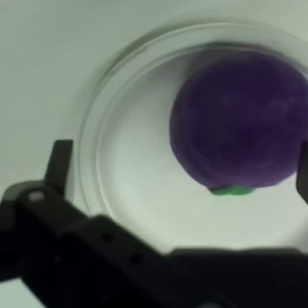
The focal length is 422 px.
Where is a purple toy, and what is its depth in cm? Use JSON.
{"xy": [245, 118], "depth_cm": 20.3}
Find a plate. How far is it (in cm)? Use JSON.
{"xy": [136, 175], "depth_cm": 28.7}
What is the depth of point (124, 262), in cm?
8.5
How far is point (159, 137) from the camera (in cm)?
27.6
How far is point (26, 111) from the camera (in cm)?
29.6
